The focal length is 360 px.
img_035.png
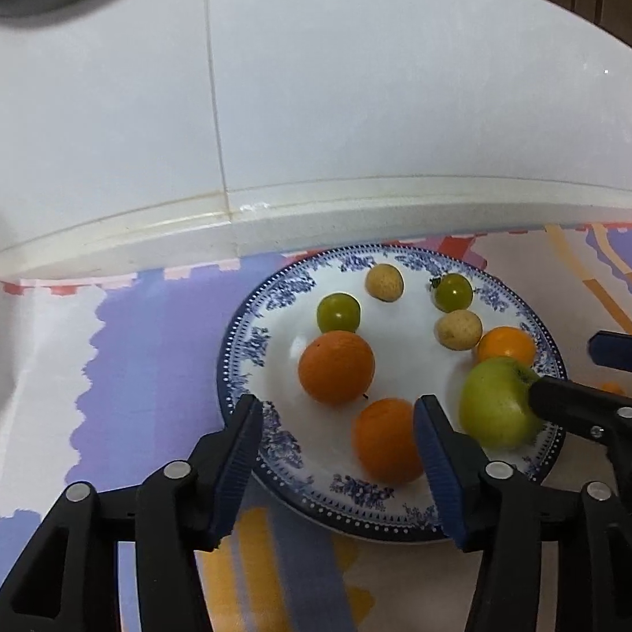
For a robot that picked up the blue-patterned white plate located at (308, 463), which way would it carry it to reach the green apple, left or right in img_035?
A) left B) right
B) right
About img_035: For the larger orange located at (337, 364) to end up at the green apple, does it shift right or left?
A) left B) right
B) right
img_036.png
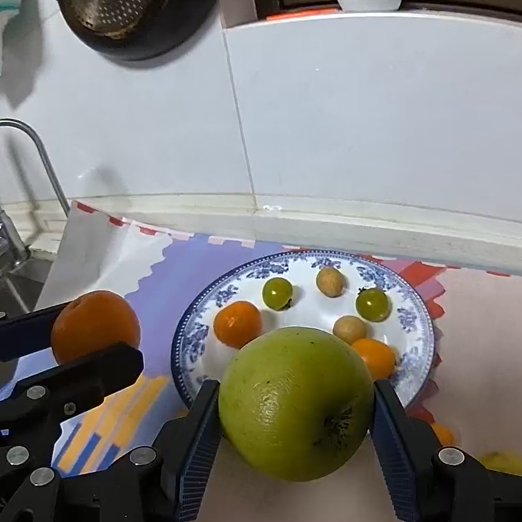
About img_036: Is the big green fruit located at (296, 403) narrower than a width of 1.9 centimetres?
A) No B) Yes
A) No
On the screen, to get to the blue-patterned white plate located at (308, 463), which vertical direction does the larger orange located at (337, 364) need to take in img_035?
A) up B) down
B) down
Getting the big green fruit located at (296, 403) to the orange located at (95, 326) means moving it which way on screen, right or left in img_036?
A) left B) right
A) left
